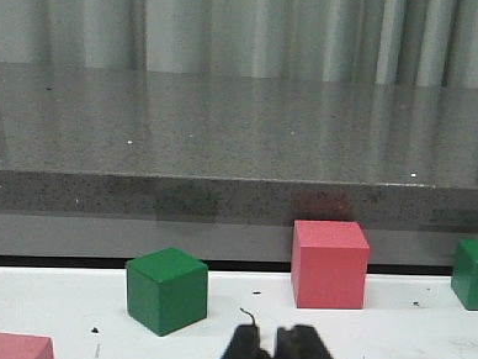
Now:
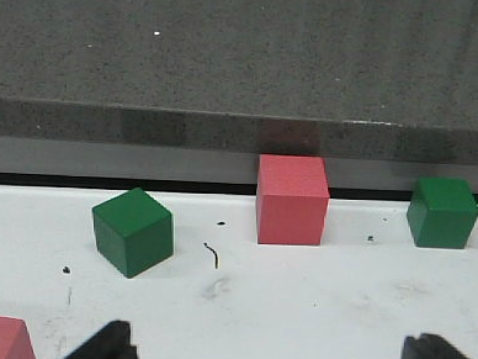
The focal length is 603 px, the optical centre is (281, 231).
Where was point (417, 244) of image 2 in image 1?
[466, 308]
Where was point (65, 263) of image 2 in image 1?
[95, 325]
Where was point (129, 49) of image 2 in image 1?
[166, 144]
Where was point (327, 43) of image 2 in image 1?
[352, 140]
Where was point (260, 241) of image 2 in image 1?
[299, 305]
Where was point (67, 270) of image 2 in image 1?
[95, 331]
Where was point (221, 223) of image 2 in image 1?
[256, 293]
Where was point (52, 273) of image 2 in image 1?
[80, 333]
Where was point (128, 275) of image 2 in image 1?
[160, 333]
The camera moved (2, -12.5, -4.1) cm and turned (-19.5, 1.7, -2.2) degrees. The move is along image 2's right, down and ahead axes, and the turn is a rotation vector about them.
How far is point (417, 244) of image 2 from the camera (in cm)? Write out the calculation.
Same point in image 1: (466, 308)
Lens distortion: small
Without the rotation = (466, 308) rotated by (19.5, -1.7, 2.2) degrees = (450, 107)
Disparity in y = 107 - 244 = -137 px
Pixels from centre = 107 - 231 = -124 px
Depth = (focal length * move down - pixels from centre * move ahead) / disparity = (603 * (-12.5) - (-124) * (-4.1)) / (-137) = (-7537.5 - 508.4) / (-137) = -8045.9 / (-137) = 58.7 cm
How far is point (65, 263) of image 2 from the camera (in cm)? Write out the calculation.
Same point in image 1: (95, 325)
Lens distortion: small
Without the rotation = (95, 325) rotated by (19.5, -1.7, 2.2) degrees = (74, 110)
Disparity in y = 110 - 263 = -153 px
Pixels from centre = 110 - 231 = -121 px
Depth = (focal length * move down - pixels from centre * move ahead) / disparity = (603 * (-12.5) - (-121) * (-4.1)) / (-153) = (-7537.5 - 496.1) / (-153) = -8033.6 / (-153) = 52.5 cm
